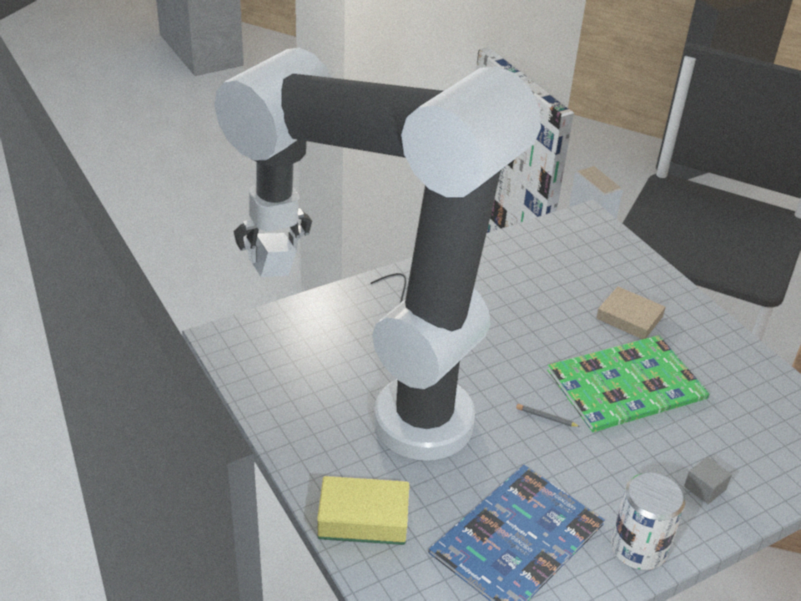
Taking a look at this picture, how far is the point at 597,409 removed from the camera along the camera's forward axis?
5.104ft

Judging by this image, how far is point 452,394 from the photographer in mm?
1459

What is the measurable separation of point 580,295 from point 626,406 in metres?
0.266

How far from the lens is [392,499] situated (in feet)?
4.508

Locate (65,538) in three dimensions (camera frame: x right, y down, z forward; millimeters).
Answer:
(-785, 558, 2491)

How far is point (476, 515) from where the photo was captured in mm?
1399

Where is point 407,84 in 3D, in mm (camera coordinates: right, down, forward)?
(18, -537, 2651)

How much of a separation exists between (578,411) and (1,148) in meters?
2.822

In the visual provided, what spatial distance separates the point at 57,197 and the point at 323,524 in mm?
538

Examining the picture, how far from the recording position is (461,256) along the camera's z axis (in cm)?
127.2

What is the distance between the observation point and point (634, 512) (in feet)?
4.258

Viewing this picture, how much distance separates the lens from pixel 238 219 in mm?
3476

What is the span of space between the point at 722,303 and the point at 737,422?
1778 mm

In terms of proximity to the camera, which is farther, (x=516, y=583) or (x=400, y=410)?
(x=400, y=410)

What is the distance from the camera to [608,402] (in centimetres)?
156.7

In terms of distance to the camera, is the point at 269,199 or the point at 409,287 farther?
the point at 269,199

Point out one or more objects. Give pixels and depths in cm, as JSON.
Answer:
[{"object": "cube", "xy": [274, 255], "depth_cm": 152.0}]

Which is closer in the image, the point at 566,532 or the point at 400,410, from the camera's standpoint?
the point at 566,532
